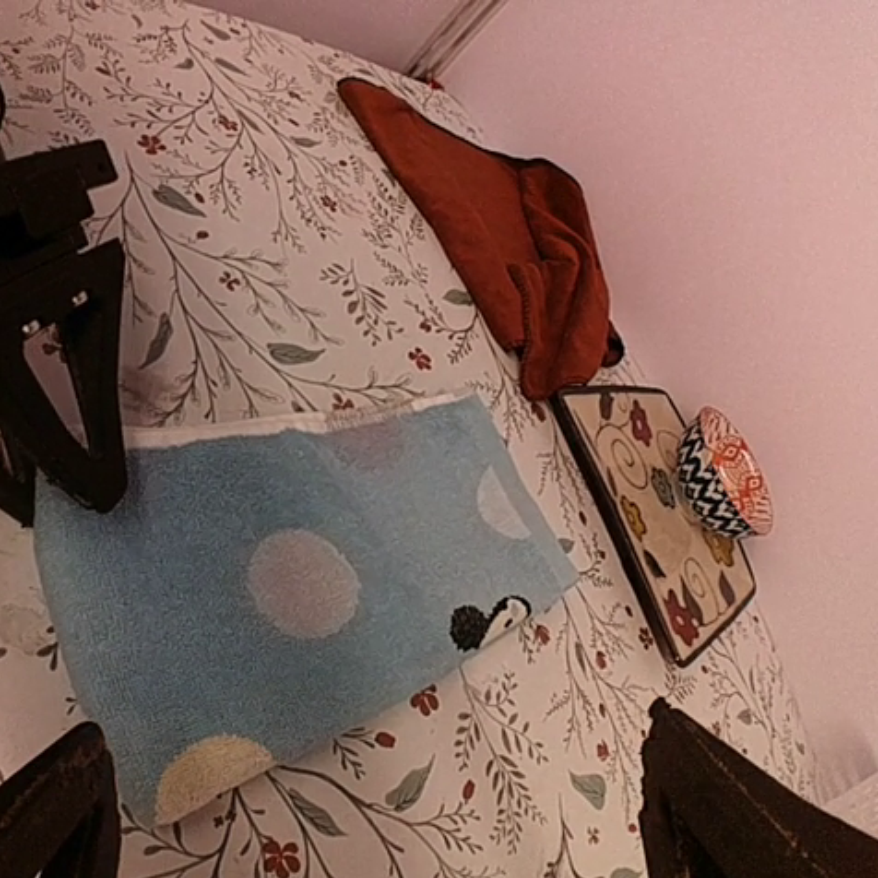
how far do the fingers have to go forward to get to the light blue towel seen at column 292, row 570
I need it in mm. 126
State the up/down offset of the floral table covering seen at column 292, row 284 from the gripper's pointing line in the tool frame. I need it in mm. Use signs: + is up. 20
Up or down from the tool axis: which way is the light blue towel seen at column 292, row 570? down
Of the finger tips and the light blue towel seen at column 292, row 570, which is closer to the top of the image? the light blue towel seen at column 292, row 570
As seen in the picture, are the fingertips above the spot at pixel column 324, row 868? yes
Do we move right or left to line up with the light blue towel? left
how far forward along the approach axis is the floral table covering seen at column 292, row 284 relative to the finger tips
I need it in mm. 278
